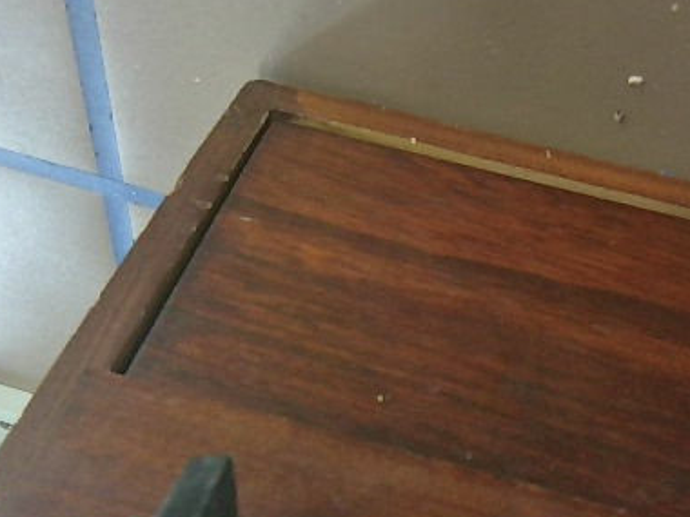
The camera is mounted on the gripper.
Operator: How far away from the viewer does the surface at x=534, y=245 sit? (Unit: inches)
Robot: about 8.8 inches
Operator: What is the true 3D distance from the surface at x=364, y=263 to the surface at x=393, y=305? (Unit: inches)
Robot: about 0.6 inches
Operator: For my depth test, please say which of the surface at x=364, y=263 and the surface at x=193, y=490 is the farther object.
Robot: the surface at x=364, y=263
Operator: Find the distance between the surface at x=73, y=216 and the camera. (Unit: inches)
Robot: about 14.0 inches
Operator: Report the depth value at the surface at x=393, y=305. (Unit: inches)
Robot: about 8.2 inches
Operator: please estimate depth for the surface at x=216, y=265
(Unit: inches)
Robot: about 8.5 inches
